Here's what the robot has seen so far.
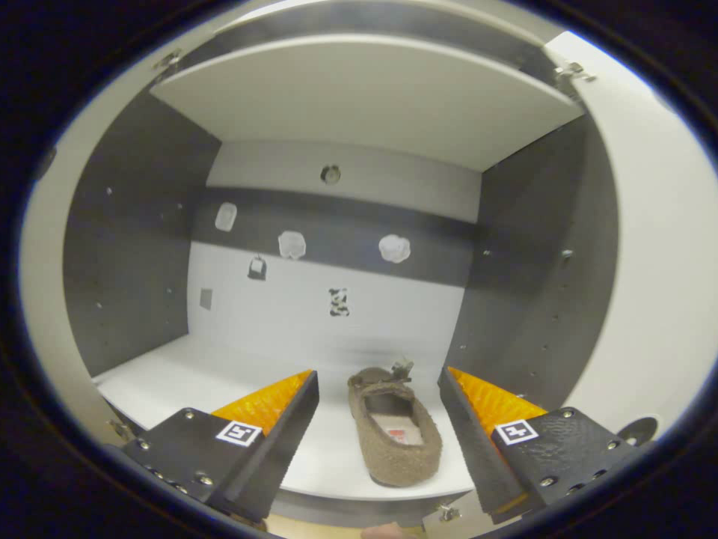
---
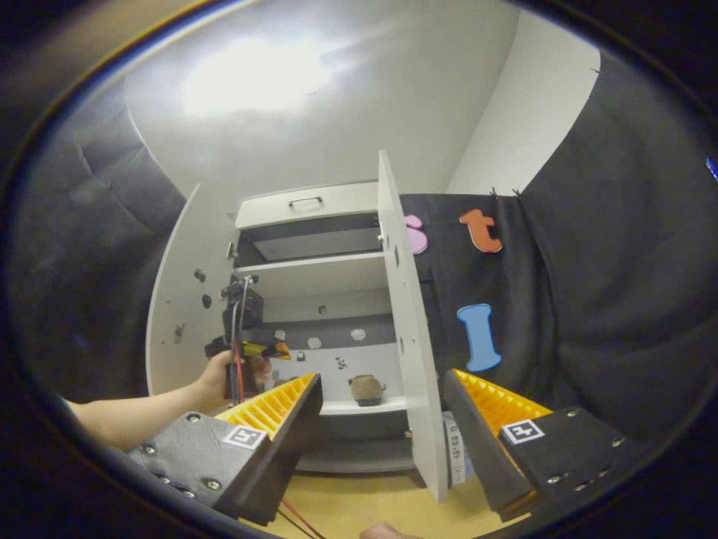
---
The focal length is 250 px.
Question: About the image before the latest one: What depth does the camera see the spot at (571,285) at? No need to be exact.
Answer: 141 millimetres

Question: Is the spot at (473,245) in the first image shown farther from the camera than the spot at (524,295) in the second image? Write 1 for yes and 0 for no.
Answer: 0

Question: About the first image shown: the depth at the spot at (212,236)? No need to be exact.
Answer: 382 millimetres

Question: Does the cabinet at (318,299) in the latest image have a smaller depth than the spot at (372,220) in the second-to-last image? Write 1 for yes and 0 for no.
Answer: 0

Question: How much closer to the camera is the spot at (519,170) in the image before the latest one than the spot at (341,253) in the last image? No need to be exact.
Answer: 785 millimetres

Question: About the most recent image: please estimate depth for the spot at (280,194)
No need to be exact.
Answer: 826 millimetres

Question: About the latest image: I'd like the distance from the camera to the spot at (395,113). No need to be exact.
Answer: 1621 millimetres

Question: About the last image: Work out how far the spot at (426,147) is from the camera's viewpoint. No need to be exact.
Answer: 2004 millimetres

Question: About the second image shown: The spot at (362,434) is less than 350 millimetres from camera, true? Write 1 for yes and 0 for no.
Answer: 0

